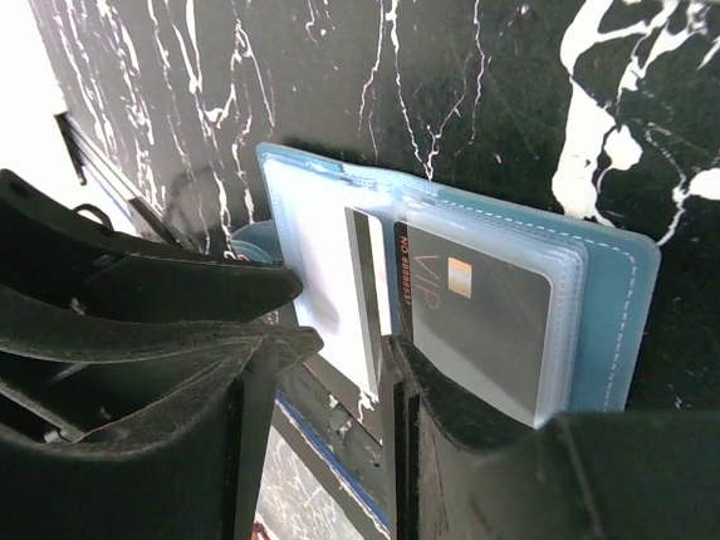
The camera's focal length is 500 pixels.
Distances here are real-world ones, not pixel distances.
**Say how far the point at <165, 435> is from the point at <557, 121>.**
around 3.9 inches

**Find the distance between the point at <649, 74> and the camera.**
around 3.6 inches

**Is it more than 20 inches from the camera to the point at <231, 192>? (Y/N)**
N

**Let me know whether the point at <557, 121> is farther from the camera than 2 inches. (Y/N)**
Y

